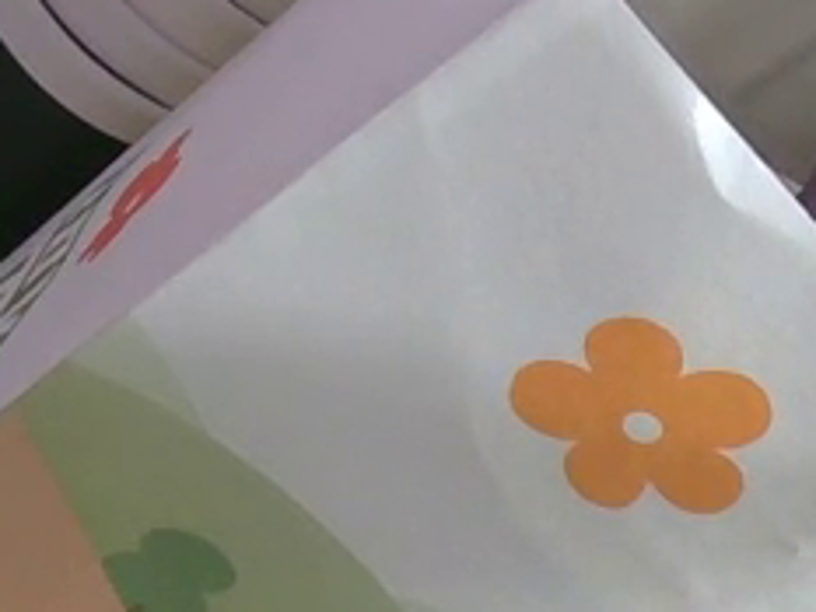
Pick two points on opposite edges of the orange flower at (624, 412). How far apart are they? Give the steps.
Actual size: about 2.4 cm
Edge pixels: (536, 361), (745, 483)
Size in the image = sqrt((745 - 536)^2 + (483 - 361)^2) = 242 px
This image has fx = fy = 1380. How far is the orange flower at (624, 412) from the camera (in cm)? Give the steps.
Distance from the camera = focal length * actual size / size in the image = 1380 * 2.4 / 242 = 13.7 cm
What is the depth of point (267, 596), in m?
0.173
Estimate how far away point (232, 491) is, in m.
0.160
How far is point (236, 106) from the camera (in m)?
0.180
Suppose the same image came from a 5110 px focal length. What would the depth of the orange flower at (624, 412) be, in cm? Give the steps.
Distance from the camera = focal length * actual size / size in the image = 5110 * 2.4 / 242 = 50.7 cm
